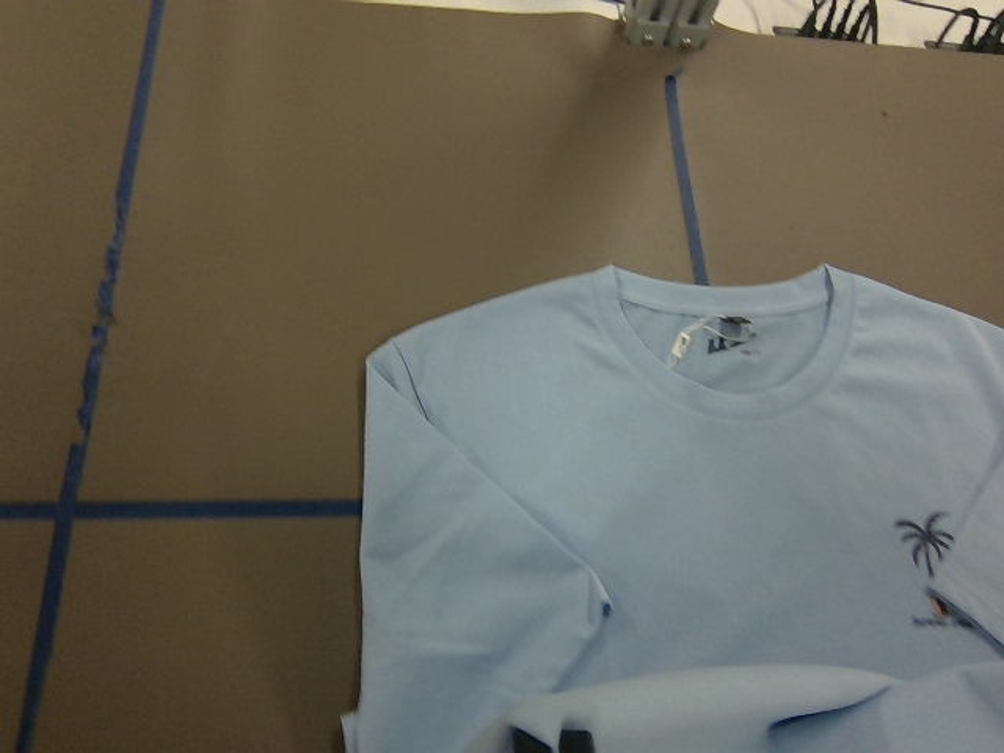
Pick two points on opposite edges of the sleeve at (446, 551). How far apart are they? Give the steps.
Real span ≈ 12.8 cm
Endpoints: (361, 546), (580, 560)
Span in pixels = √((580 - 361)² + (560 - 546)²) = 219 px
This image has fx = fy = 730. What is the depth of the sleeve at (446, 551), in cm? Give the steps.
Depth = focal length × real span / span in pixels = 730 × 12.8 / 219 = 42.7 cm
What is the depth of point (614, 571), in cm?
43.0
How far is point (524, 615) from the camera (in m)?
0.415
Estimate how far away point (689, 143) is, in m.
0.568
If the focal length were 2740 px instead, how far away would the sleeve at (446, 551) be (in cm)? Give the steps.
Depth = focal length × real span / span in pixels = 2740 × 12.8 / 219 = 160.1 cm
